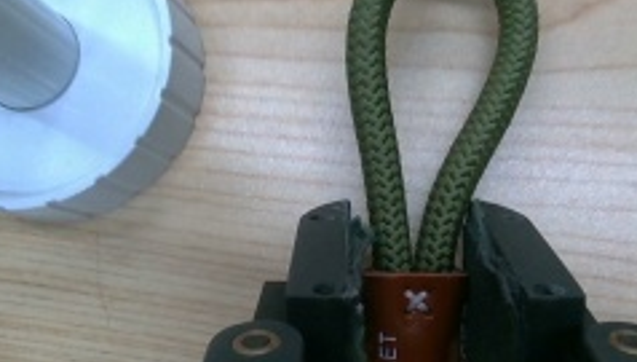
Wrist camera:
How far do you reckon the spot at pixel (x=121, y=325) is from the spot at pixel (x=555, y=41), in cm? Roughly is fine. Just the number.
10
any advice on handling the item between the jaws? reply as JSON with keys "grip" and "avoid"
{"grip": "hold it by the firm brown end piece", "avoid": "letting the flexible loop snag on things"}
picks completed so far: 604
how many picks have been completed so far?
604 picks have been completed so far.
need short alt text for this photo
Gripper holding a green braided cord loop
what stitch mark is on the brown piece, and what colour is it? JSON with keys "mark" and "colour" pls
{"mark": "X-shaped stitch", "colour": "white"}
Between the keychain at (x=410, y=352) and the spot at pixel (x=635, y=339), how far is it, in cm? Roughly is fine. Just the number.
3
